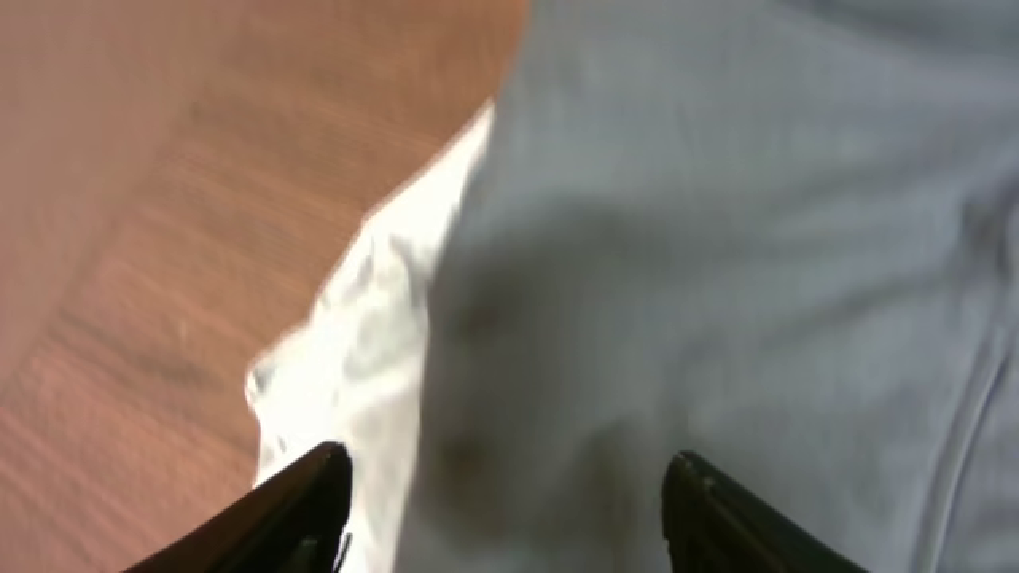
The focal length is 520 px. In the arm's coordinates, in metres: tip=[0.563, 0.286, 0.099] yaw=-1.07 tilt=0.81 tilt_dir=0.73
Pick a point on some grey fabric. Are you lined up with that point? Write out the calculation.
Grey fabric: pixel (723, 288)
Where the gripper would land if lowered vertically: (567, 466)
Error right in the picture ≈ 0.058 m
Error up in the picture ≈ 0.062 m
Picture right, in the arm's axes = (cos(yaw), sin(yaw)) = (cos(-1.07), sin(-1.07)) = (0.480, -0.877)
Picture up, in the arm's axes = (-sin(yaw), cos(yaw)) = (0.877, 0.480)
Move = error right × picture right + error up × picture up = 0.058 × (0.480, -0.877) + 0.062 × (0.877, 0.480) = (0.082, -0.021) m
Goal = tip + move = (0.563, 0.286) + (0.082, -0.021) = (0.645, 0.265) m
Length of the move = √(0.082² + (-0.021)²) = 0.085 m
Lined up (within 0.02 m)? 0.085 ≥ 0.02, so no
